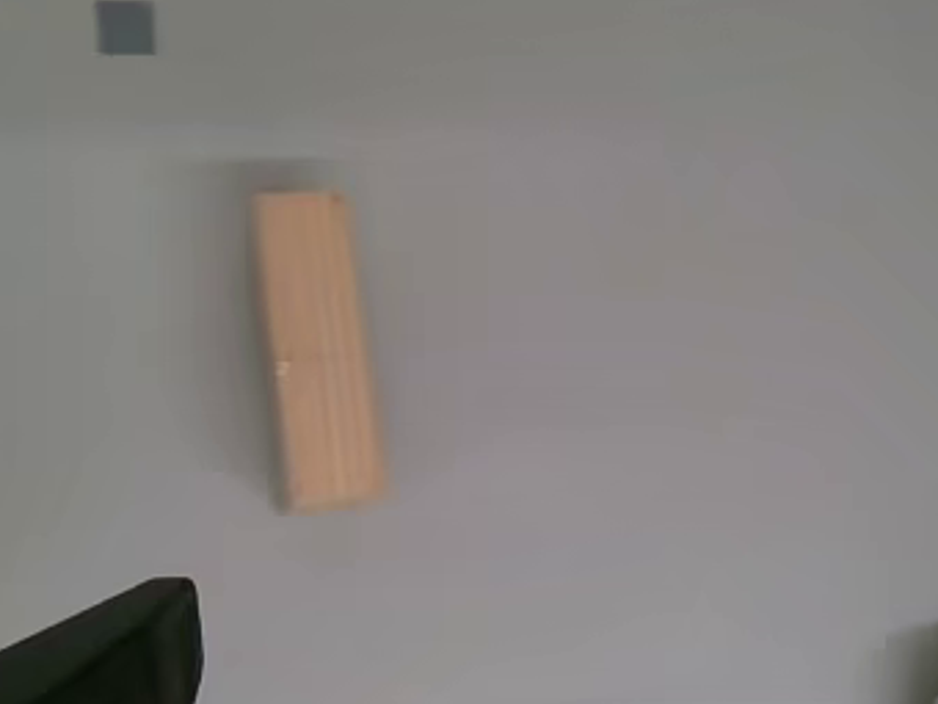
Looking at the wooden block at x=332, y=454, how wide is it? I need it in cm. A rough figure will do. 4 cm
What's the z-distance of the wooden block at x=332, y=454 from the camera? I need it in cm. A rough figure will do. 42 cm
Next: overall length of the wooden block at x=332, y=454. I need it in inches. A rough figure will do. 5 in
